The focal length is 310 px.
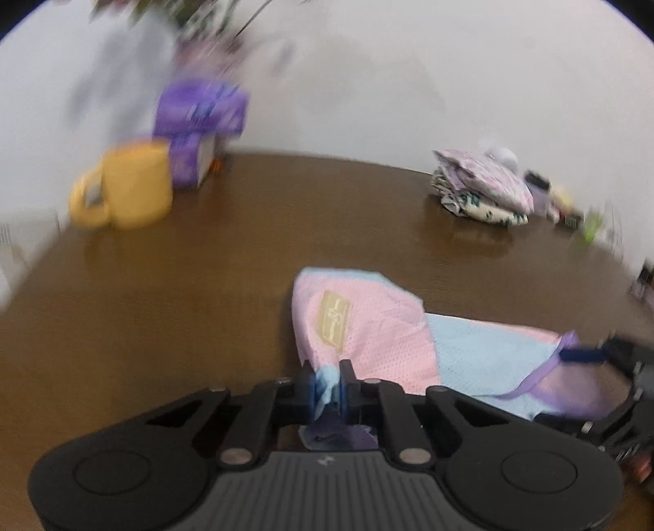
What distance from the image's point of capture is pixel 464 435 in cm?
6.2

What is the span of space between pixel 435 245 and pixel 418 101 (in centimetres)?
41.1

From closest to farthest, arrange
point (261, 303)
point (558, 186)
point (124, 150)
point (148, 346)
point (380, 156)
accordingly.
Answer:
point (148, 346), point (261, 303), point (124, 150), point (380, 156), point (558, 186)

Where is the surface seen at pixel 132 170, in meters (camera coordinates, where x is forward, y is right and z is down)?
(0.267, -0.218, -0.140)

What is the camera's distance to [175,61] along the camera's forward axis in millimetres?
356

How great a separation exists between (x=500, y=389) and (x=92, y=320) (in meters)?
0.338

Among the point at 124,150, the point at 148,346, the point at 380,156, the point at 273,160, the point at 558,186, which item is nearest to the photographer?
the point at 148,346

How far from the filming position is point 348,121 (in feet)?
1.885

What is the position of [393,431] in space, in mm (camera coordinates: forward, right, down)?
(67, 16, 33)

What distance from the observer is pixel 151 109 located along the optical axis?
48.1 cm

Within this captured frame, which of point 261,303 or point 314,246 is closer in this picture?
point 261,303

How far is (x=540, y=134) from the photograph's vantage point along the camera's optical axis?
0.598 meters

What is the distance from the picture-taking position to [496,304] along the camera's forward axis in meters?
0.302

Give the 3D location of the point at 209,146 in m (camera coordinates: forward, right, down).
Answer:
(0.416, -0.187, -0.238)

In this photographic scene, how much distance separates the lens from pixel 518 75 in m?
0.492

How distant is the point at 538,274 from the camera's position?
1.263 ft

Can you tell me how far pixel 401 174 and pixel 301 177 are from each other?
240 millimetres

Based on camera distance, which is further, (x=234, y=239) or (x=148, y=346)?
(x=234, y=239)

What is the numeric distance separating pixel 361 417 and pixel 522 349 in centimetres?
23.0

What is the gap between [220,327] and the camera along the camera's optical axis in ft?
0.720

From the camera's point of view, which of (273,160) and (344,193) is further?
(273,160)

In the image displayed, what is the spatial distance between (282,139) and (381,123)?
0.720 ft

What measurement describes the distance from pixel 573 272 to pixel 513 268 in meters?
0.208
